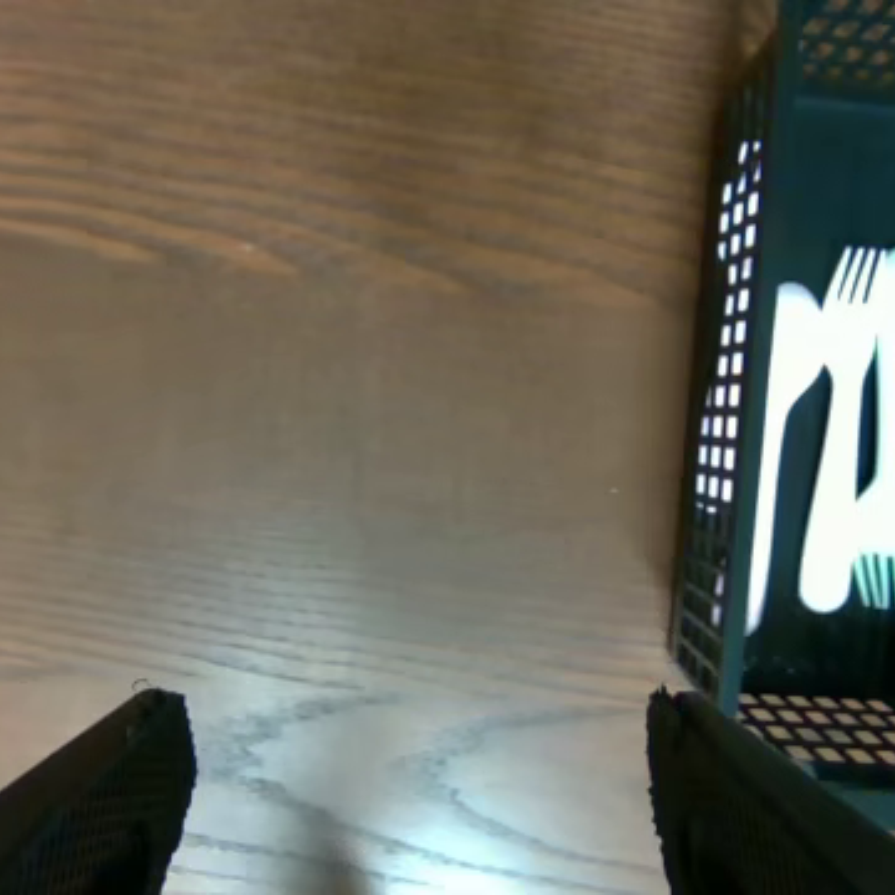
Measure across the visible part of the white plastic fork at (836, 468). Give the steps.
Physical size ≈ 16.4 cm
Edge pixels: (823, 613), (856, 249)
Size in the image = sqrt((856 - 823)^2 + (613 - 249)^2) = 365 px
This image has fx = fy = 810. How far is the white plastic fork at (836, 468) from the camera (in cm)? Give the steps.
Depth = focal length * physical size / size in the image = 810 * 16.4 / 365 = 36.4 cm
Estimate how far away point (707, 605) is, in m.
0.314
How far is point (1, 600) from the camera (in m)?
0.351
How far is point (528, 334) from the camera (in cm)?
35.9
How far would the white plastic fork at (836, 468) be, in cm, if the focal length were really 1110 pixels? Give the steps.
Depth = focal length * physical size / size in the image = 1110 * 16.4 / 365 = 49.9 cm
